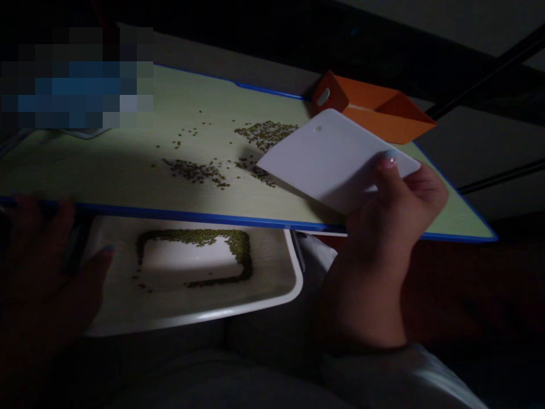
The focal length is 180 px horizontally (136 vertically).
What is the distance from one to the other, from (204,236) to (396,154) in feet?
0.97

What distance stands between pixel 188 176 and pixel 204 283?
0.23m

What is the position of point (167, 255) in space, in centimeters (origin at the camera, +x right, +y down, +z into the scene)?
(-16.9, 11.1, 26.6)

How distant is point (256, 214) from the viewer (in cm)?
20.1

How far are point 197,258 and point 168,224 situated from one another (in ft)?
0.30

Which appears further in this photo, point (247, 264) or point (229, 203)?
point (247, 264)

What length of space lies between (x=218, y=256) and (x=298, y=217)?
182 mm

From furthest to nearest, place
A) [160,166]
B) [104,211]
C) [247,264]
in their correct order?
[247,264] → [160,166] → [104,211]

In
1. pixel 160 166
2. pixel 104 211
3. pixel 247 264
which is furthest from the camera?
pixel 247 264

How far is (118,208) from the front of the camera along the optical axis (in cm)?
15.5

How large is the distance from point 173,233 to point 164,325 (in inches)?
6.70

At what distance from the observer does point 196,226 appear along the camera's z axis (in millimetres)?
309

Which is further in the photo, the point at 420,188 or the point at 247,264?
the point at 247,264

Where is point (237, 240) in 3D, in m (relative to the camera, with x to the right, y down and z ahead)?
(-0.066, 0.092, 0.332)

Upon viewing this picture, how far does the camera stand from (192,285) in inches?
10.30

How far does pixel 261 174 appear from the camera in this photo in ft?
0.79

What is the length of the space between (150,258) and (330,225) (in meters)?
0.27

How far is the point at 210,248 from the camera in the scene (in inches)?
11.97

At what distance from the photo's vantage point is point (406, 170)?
178 mm

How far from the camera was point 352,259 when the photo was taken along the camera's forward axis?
0.686 ft

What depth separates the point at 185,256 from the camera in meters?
0.28

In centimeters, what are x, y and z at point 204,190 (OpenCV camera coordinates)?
(-7.8, -2.2, 19.8)
